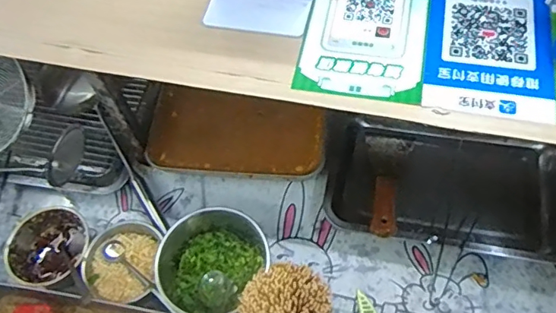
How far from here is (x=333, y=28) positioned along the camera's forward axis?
20.45 inches

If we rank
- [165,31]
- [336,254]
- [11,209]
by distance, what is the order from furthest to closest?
[11,209]
[336,254]
[165,31]

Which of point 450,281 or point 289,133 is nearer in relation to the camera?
point 450,281

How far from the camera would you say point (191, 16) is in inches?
21.52

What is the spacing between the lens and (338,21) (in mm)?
524

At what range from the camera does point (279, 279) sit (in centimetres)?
49.5

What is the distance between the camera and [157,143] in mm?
755

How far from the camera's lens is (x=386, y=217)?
0.62m

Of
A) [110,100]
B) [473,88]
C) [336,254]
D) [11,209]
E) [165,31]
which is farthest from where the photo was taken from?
[11,209]

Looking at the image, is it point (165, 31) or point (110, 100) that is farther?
point (110, 100)

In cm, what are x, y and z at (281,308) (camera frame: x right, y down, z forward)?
(0.3, 14.6, 47.9)

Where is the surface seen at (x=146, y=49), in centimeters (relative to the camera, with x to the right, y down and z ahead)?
(-13.9, -11.4, 52.9)

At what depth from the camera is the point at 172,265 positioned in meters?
0.65

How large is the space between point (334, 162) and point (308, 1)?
0.824 ft

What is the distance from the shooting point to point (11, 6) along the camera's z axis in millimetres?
597

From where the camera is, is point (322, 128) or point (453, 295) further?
point (322, 128)

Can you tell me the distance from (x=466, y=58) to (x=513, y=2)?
0.307 ft

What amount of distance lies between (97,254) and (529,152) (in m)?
0.62

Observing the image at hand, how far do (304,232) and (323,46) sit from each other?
0.928 feet

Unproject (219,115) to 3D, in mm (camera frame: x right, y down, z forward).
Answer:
(-91, -64, 765)

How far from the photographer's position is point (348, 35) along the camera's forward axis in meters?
0.51

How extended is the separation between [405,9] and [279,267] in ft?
0.99

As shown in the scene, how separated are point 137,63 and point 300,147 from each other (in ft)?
0.89
